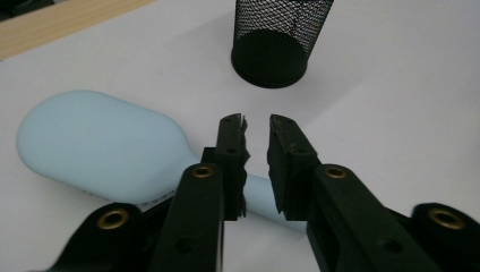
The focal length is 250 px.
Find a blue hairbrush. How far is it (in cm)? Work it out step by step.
Pixel: (96, 147)
Opposite edges: (92, 193), (124, 99)
Span in the image = sqrt((124 - 92)^2 + (193 - 99)^2) = 99 px
Actual span: about 7.1 cm
Depth = focal length * actual span / span in the image = 250 * 7.1 / 99 = 17.9 cm
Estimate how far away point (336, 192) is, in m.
0.066
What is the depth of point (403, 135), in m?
0.233
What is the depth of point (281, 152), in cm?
8.6
